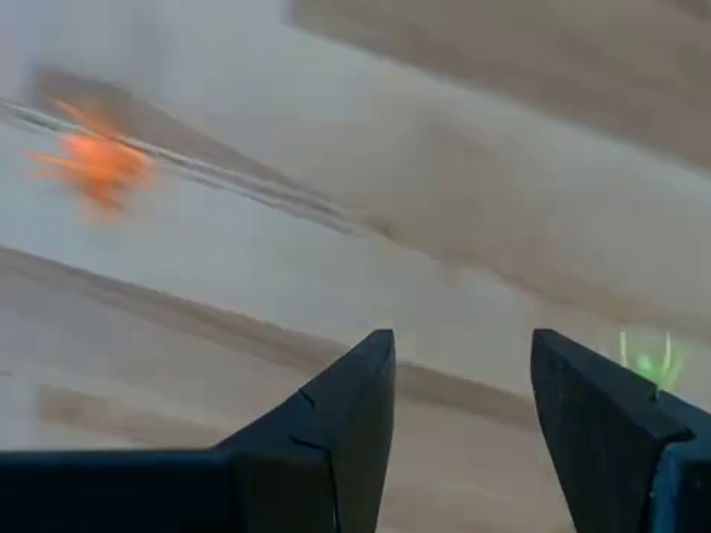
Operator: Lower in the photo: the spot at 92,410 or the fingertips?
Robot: the spot at 92,410
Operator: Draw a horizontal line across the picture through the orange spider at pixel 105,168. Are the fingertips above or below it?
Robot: below
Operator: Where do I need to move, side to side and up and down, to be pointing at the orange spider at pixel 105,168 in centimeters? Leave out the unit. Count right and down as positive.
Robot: [-10.8, -3.3]
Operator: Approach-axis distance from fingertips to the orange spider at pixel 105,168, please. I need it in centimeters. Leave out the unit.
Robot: 5.2
